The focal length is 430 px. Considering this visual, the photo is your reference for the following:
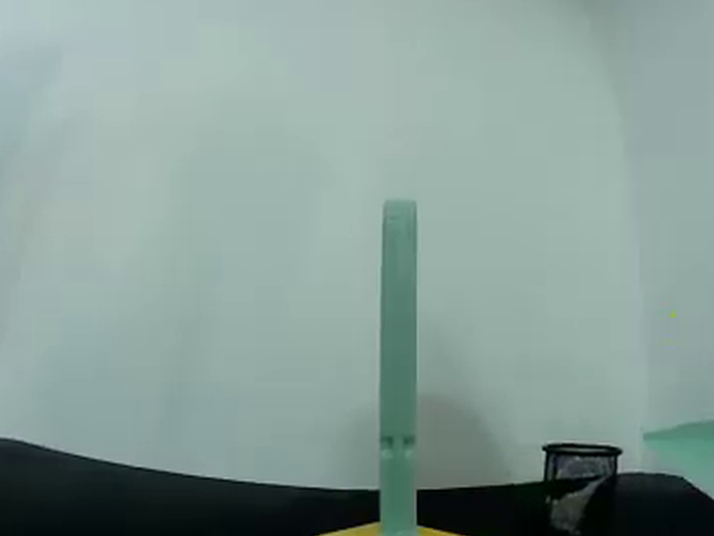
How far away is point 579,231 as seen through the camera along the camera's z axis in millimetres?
762

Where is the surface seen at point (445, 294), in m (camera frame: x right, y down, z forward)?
(0.139, 0.040, 0.661)

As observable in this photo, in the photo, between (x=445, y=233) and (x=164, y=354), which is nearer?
(x=164, y=354)

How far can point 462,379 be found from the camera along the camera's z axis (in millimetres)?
636

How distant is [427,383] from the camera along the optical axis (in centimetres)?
62.2

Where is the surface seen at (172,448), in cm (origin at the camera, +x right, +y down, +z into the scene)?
(-26.3, 23.9, 51.7)

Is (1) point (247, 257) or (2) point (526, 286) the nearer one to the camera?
(1) point (247, 257)

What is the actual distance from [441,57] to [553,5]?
1.718 ft

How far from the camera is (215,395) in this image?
1.803 feet

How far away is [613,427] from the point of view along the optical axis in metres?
0.681

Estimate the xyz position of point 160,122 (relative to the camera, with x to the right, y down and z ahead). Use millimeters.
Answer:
(-321, -245, 618)

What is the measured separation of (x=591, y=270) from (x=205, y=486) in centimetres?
76.6

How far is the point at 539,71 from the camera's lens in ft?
2.779

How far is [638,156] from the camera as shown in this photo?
85.3cm

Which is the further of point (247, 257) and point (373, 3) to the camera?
point (373, 3)

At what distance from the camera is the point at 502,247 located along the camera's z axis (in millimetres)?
706

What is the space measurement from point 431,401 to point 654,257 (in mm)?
610

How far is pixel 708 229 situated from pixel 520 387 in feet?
1.682

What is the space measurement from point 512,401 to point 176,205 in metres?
0.616

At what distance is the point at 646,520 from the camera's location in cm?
34.8

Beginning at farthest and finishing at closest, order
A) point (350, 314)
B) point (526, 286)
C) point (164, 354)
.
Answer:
point (526, 286)
point (350, 314)
point (164, 354)

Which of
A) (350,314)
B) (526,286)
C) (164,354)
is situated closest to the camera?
(164,354)

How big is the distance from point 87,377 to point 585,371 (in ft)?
2.741
